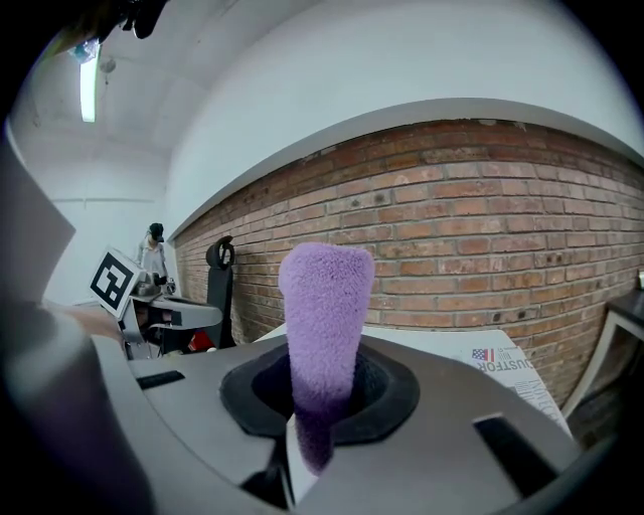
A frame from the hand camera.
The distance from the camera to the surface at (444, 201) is 382mm.
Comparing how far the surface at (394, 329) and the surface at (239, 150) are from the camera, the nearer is the surface at (394, 329).
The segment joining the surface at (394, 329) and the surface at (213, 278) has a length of 951mm.
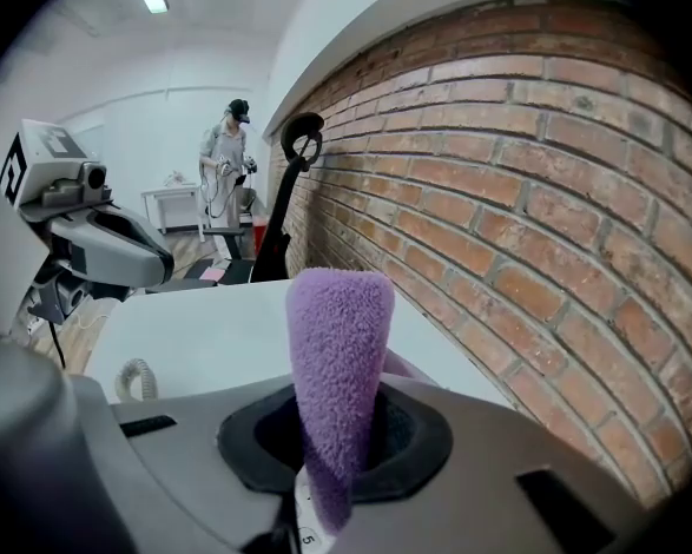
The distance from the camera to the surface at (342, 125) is 558mm.
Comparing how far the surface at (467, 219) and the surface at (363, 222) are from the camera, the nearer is the surface at (467, 219).
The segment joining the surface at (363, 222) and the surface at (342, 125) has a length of 415mm.
